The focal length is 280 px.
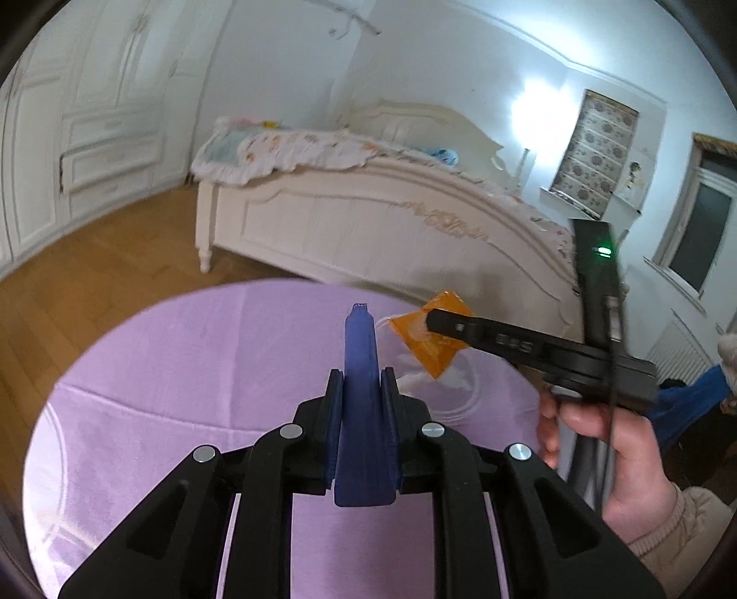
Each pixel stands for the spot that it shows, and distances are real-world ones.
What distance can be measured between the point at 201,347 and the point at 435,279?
3.176 ft

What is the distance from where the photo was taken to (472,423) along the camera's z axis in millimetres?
268

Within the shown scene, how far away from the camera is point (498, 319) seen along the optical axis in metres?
1.14

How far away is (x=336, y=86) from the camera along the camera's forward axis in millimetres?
2334

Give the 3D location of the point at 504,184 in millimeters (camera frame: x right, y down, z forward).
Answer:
(1526, -1323, 2575)

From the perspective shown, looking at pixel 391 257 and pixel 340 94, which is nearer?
pixel 391 257

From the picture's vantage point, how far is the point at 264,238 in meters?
1.11

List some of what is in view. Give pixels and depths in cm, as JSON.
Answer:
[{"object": "flat packet", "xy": [435, 349], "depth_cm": 22.9}, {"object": "bed", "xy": [369, 221], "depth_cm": 100.0}]

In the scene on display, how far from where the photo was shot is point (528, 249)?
0.94 m

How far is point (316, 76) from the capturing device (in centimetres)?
213.9

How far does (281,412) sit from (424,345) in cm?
13.3

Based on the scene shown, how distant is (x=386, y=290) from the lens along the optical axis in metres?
1.15

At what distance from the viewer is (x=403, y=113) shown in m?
2.39

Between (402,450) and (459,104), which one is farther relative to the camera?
(459,104)

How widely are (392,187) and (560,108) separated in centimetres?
285.6

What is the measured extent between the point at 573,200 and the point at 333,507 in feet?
10.67

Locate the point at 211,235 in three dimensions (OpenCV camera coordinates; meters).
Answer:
(-0.672, -0.324, 1.114)

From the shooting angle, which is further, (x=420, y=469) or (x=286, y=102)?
(x=286, y=102)
